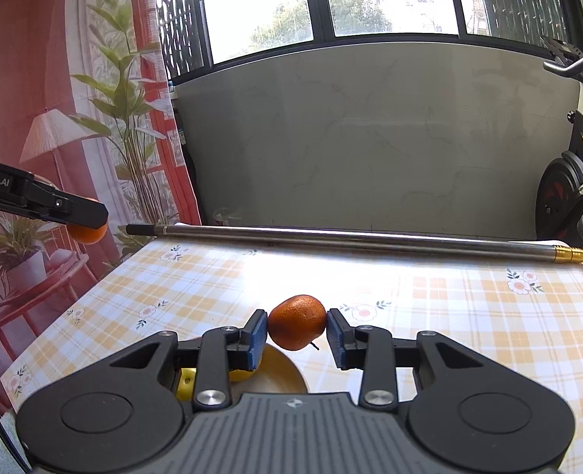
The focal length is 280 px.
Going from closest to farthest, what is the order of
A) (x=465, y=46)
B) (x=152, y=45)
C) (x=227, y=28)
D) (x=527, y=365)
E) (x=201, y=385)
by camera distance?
(x=201, y=385)
(x=527, y=365)
(x=152, y=45)
(x=465, y=46)
(x=227, y=28)

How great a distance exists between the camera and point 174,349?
82 millimetres

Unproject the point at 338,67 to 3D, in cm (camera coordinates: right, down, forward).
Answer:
(21.7, -79.0, 114.9)

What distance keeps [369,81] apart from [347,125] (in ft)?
0.79

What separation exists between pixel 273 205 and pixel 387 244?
4.052 feet

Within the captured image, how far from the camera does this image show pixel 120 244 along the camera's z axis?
0.83 meters

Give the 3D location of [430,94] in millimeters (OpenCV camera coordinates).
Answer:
(615, -643, 1055)

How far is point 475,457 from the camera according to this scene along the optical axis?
0.03 m

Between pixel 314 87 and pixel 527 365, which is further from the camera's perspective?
pixel 314 87

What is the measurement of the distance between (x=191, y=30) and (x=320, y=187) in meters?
1.35

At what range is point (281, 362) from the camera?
252 millimetres

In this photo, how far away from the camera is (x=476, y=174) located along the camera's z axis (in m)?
1.13

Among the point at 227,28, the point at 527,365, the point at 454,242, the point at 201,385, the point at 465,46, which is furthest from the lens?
the point at 227,28

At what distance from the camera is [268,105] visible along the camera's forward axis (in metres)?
1.36

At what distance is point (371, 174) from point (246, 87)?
0.79 meters

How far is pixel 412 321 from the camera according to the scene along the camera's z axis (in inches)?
11.57

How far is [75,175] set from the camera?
0.66 metres

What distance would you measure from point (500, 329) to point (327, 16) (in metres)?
1.53

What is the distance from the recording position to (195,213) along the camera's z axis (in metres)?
1.07

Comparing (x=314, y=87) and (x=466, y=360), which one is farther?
(x=314, y=87)

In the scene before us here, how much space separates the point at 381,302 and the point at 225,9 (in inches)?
71.51

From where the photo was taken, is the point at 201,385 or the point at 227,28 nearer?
the point at 201,385

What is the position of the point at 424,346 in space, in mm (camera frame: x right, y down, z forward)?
(40, 32, 74)
